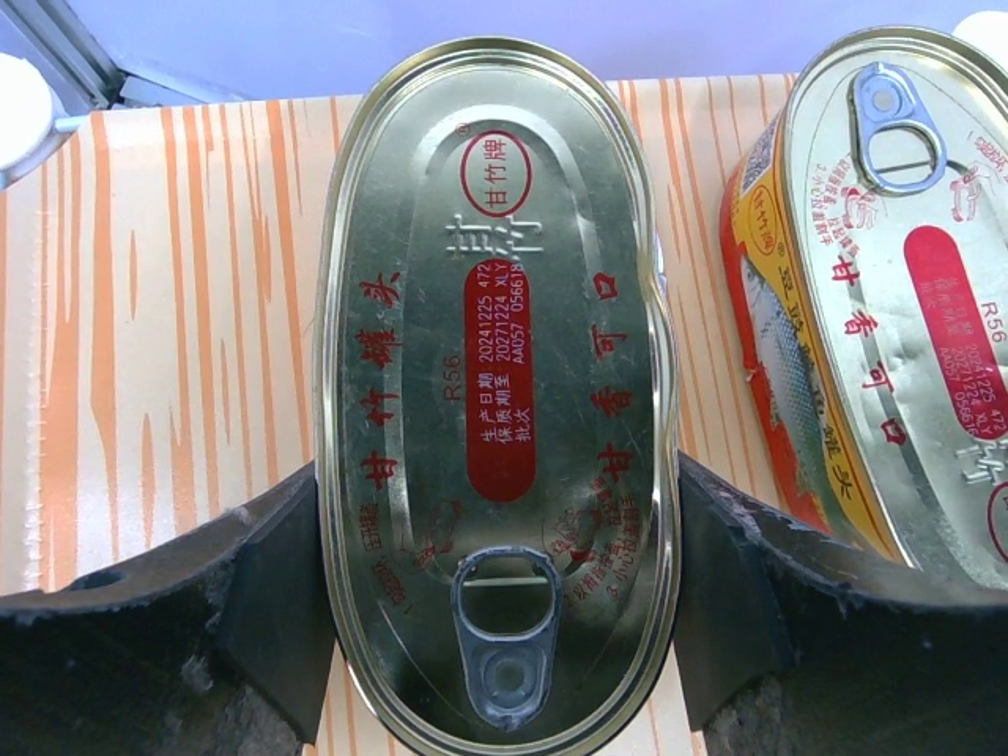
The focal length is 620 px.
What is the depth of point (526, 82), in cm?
12.1
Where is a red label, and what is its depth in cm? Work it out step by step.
Location: (498, 322)
Edge pixels: (498, 260), (501, 501)
Span in pixels = √((501 − 498)² + (501 − 260)²) = 241 px
Physical span ≈ 4.4 cm
Distance from the camera = focal length × physical span ÷ span in pixels = 620 × 4.4 ÷ 241 = 11.3 cm
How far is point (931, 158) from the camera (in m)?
0.144
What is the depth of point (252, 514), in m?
0.100
